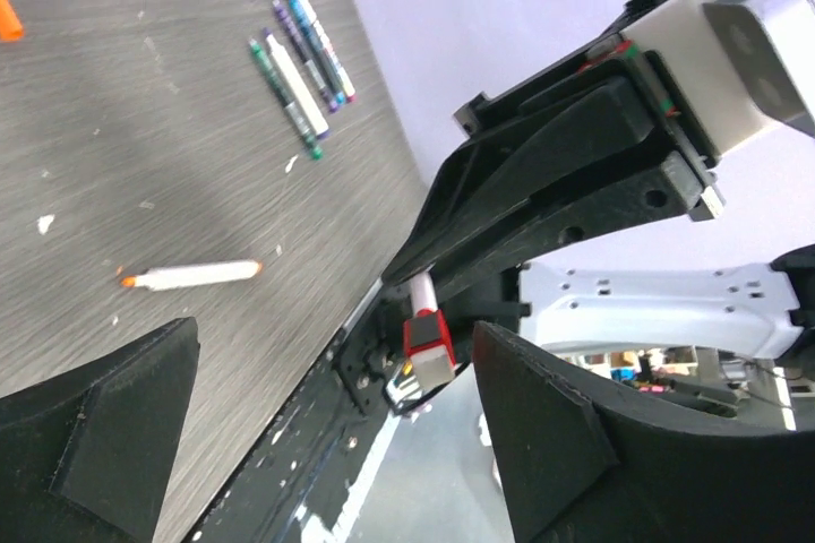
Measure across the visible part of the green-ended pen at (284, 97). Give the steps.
Physical size ≈ 12.0 cm
Opposite edges: (249, 39), (320, 156)
Size in pixels = √((320 − 249)² + (156 − 39)²) = 137 px
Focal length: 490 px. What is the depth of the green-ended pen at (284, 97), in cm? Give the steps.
Distance from the camera = focal length × physical size / size in pixels = 490 × 12.0 / 137 = 42.9 cm
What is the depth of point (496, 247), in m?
0.208
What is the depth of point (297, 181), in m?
0.447
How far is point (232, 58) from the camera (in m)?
0.405
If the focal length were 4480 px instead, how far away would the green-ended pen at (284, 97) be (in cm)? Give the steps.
Distance from the camera = focal length × physical size / size in pixels = 4480 × 12.0 / 137 = 392.4 cm
